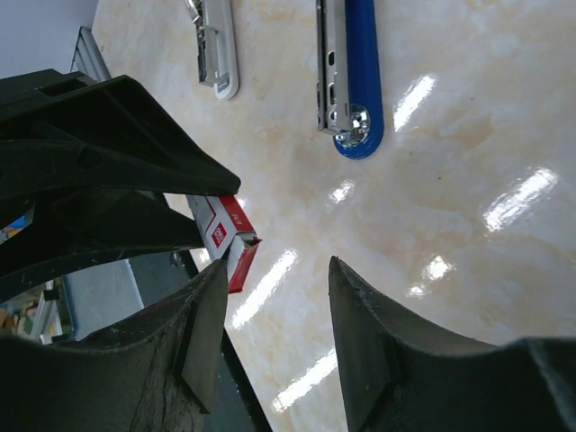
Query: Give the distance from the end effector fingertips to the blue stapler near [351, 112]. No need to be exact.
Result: roughly 13 cm
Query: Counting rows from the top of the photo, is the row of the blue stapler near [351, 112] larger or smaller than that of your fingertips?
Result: smaller
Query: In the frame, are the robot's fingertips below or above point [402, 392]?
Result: above
